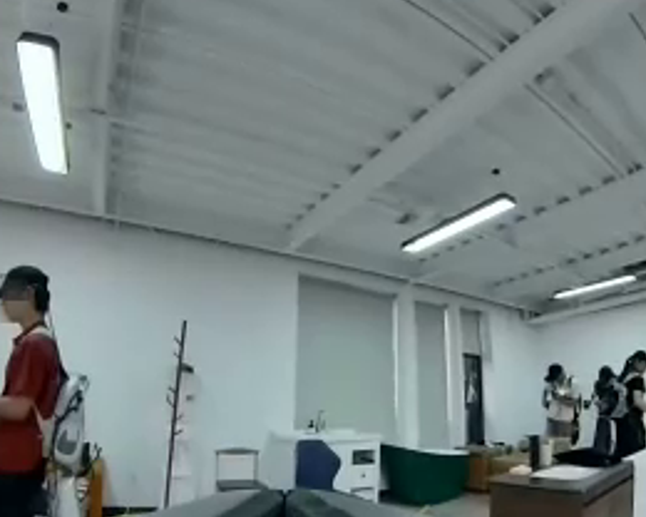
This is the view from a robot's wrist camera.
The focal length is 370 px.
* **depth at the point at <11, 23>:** 1.5 metres.
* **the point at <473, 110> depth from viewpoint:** 2.0 metres.
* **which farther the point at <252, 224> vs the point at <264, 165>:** The point at <252, 224>.
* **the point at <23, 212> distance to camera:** 2.8 metres.
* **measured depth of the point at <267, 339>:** 3.7 metres.
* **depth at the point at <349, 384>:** 4.0 metres.
